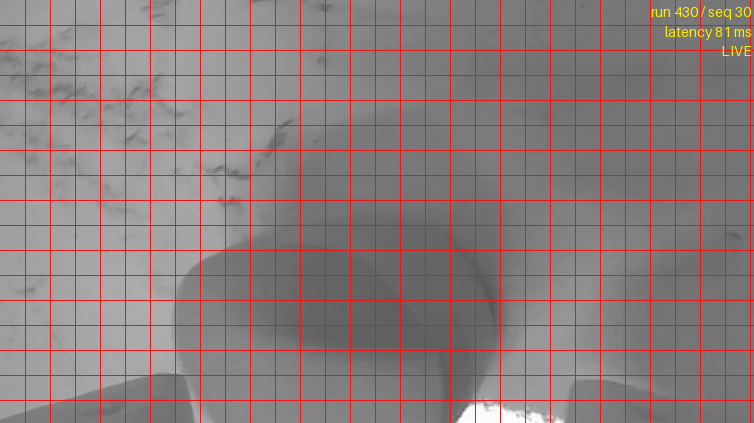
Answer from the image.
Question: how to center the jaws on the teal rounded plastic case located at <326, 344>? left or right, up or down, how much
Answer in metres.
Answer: 0.008 m to the left / 0.004 m up

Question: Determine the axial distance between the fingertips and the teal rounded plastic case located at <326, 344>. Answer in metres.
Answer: roughly 0.008 m

